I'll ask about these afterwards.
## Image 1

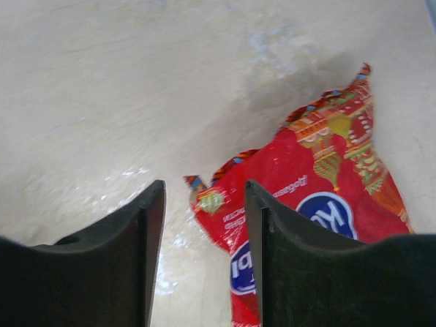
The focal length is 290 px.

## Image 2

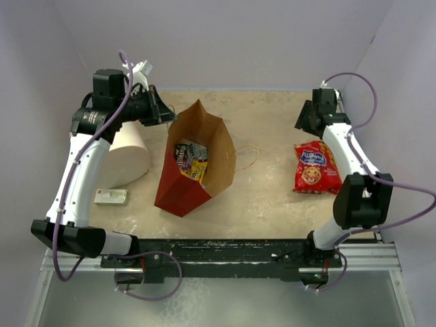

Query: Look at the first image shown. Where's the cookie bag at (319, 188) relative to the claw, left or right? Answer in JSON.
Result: {"value": "right"}
